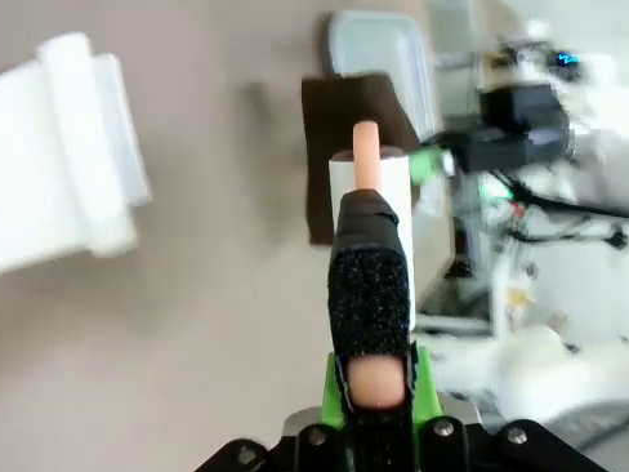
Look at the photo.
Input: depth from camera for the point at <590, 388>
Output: 71.2 centimeters
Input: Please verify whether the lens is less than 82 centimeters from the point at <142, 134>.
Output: Yes
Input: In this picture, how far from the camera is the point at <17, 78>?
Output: 19.8 centimeters
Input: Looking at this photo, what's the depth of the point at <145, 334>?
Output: 33.7 centimeters
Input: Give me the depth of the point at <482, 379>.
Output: 83.9 centimeters
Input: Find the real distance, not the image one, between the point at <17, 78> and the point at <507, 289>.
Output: 234.9 centimeters
